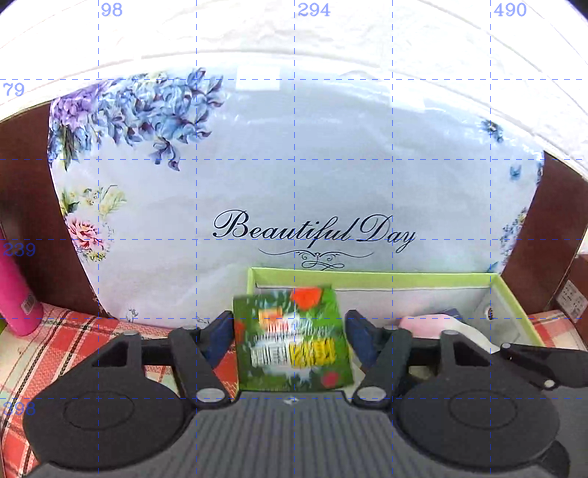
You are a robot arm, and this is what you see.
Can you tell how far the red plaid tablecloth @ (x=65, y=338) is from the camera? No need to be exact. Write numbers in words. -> nine inches
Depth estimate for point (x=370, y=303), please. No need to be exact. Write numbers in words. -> ten inches
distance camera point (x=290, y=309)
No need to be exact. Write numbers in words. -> five inches
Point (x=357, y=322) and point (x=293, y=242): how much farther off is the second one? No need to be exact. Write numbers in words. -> four inches
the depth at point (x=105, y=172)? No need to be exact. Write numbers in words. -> seven inches
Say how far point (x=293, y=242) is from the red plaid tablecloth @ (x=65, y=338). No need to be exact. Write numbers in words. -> twelve inches
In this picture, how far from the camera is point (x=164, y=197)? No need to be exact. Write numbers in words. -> eight inches
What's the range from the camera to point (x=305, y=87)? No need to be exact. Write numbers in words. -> six inches
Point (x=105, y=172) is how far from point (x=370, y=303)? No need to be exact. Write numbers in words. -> ten inches
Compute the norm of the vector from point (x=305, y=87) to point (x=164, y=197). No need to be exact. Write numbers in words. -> five inches
